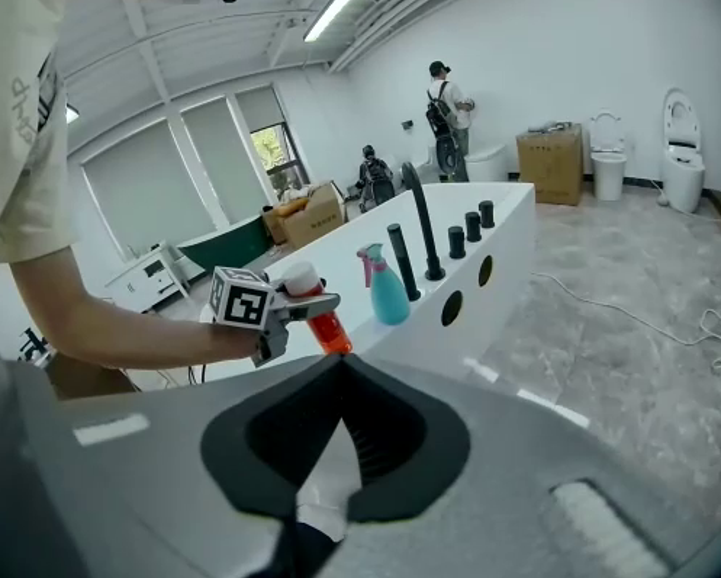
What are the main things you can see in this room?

There is a white bathtub with black fittings, a spray bottle, an orange bottle with a white cap, cardboard boxes, toilets, a green tub, a white cabinet and a few people.

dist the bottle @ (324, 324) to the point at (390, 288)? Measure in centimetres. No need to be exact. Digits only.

14

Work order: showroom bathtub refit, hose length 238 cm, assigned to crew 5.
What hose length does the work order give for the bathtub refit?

The work order gives a hose length of 238 cm.

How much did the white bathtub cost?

I can't tell from the photo what the bathtub cost.

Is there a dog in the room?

No, there isn't.

